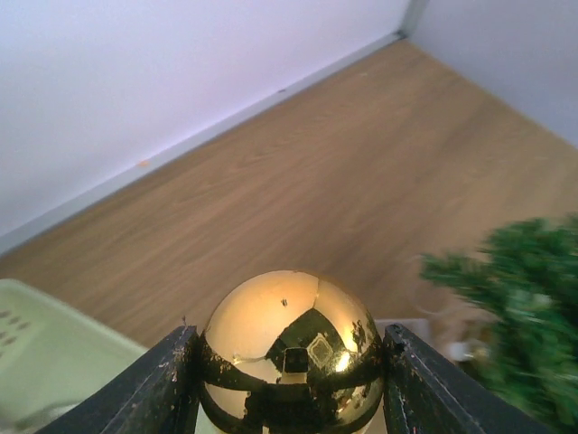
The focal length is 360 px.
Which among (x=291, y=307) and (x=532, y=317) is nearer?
(x=291, y=307)

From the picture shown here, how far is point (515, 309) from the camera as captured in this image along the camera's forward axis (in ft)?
0.663

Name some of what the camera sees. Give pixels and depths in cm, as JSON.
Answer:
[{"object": "shiny gold ball ornament", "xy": [289, 353], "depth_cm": 7.8}]

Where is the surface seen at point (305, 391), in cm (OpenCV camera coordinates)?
(0.4, 3.7, 7.6)

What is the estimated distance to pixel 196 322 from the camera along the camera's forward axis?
0.369m

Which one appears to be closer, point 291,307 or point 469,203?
point 291,307

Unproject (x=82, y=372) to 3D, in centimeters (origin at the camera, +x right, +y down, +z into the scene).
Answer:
(-19.2, 14.2, 32.8)

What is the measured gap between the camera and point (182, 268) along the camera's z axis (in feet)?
1.306

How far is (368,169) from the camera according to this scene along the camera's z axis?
0.521 metres

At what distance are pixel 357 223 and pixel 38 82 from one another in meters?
0.375

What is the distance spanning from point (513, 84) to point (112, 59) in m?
0.722

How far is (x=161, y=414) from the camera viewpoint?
0.238 ft

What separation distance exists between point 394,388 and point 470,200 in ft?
1.643

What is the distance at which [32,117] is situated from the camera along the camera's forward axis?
0.338m

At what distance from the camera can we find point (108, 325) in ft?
1.159

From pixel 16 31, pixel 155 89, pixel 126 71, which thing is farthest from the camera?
pixel 155 89

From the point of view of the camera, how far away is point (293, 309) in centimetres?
8.4

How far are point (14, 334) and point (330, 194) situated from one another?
37.7 centimetres
